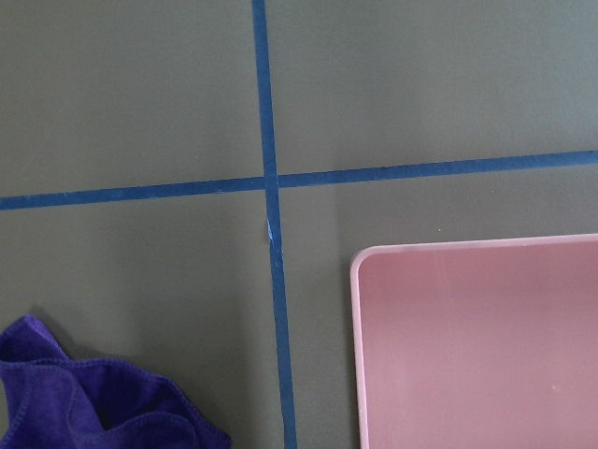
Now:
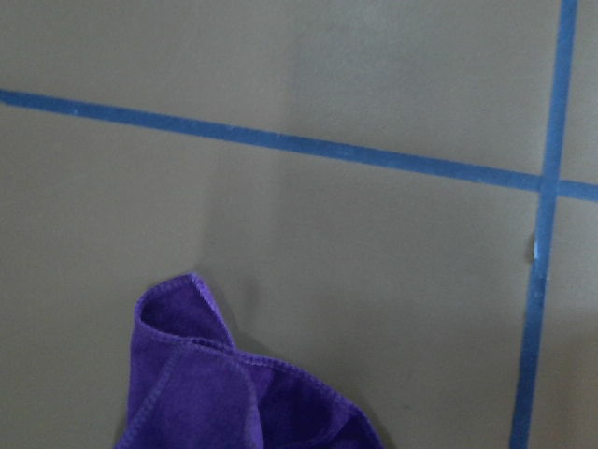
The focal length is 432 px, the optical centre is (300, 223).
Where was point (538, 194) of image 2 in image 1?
[264, 190]
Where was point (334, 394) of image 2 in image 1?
[143, 372]
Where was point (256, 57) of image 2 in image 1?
[31, 138]
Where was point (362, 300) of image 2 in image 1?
[156, 301]
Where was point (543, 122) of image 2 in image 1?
[256, 134]
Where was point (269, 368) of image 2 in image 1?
[100, 365]
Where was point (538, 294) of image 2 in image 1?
[278, 264]
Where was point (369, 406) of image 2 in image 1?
[179, 372]
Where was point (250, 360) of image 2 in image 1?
[81, 364]
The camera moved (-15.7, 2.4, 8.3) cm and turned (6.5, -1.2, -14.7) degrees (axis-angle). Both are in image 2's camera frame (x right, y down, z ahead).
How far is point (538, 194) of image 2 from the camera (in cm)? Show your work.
Match in image 1: (264, 190)
Lens distortion: small
Corrected for the turn = (264, 190) rotated by (-6.5, 1.2, 14.7) degrees = (276, 232)
Shift in x = 276 - 538 = -262 px
Pixels from centre = 276 - 300 = -24 px
Depth = (focal length × move right - pixels from centre × move ahead) / shift = (432 × (-15.7) - (-24) × 8.3) / (-262) = (-6782.4 - (-199.2)) / (-262) = -6583.2 / (-262) = 25.1 cm
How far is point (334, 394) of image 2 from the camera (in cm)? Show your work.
Match in image 1: (143, 372)
Lens distortion: small
Corrected for the turn = (143, 372) rotated by (-6.5, 1.2, 14.7) degrees = (107, 381)
Shift in x = 107 - 334 = -227 px
Pixels from centre = 107 - 300 = -193 px
Depth = (focal length × move right - pixels from centre × move ahead) / shift = (432 × (-15.7) - (-193) × 8.3) / (-227) = (-6782.4 - (-1601.9)) / (-227) = -5180.5 / (-227) = 22.8 cm
